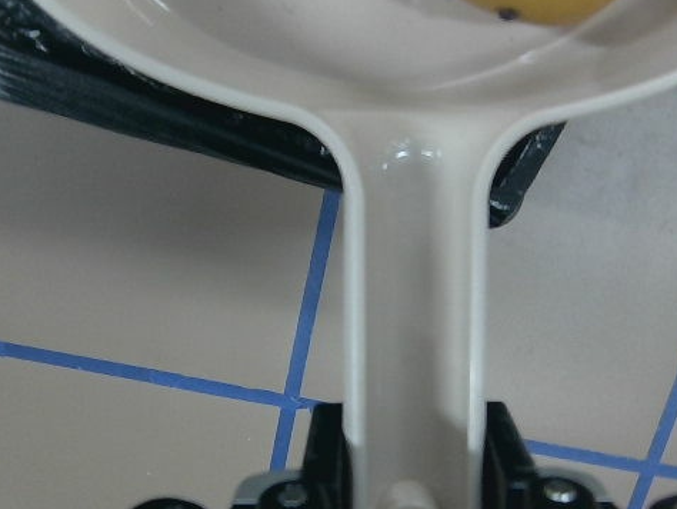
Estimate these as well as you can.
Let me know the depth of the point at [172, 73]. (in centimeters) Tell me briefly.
The point at [172, 73] is at a depth of 14.7cm.

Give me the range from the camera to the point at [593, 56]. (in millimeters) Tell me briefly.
The distance between the lens and the point at [593, 56] is 174mm.

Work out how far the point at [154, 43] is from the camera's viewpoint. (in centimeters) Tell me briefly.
The point at [154, 43] has a depth from the camera of 15.9cm.

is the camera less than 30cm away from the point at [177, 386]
No

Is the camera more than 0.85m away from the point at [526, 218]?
No

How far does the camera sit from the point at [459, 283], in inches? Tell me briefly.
The estimated depth of the point at [459, 283] from the camera is 5.6in.

